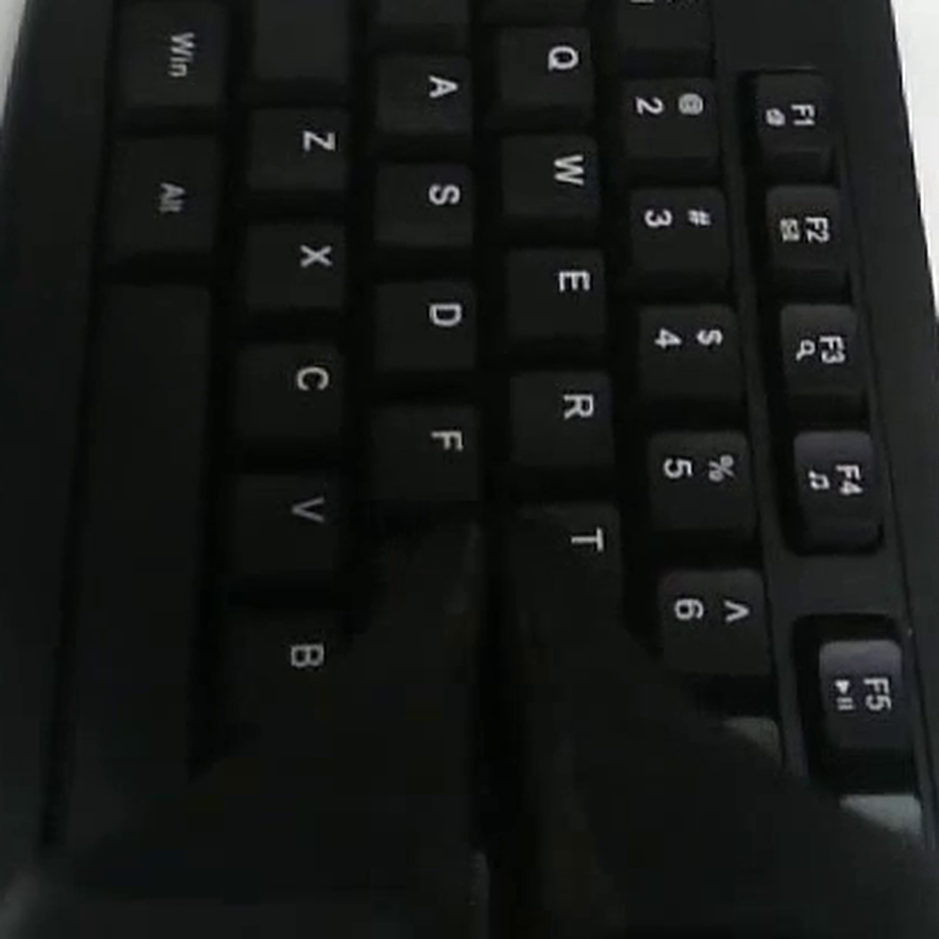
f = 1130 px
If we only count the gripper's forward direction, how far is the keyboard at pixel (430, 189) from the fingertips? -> 6.7 centimeters
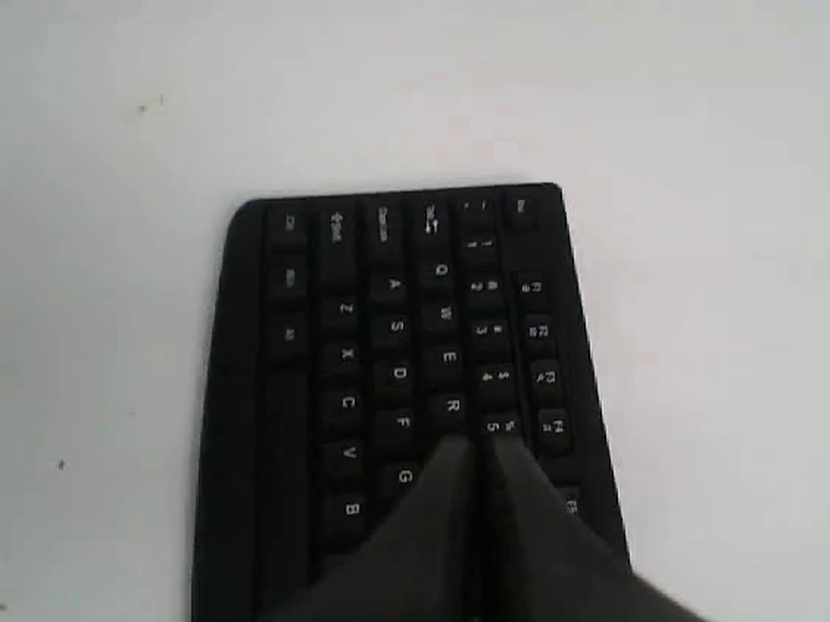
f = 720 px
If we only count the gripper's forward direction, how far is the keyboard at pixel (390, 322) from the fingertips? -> 16.1 centimeters
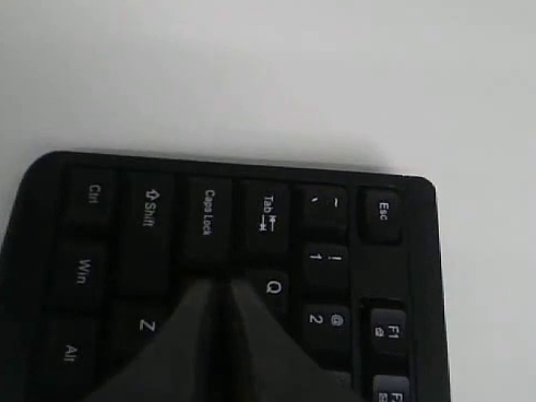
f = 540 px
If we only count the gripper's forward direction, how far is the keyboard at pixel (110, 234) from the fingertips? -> 5.7 centimeters
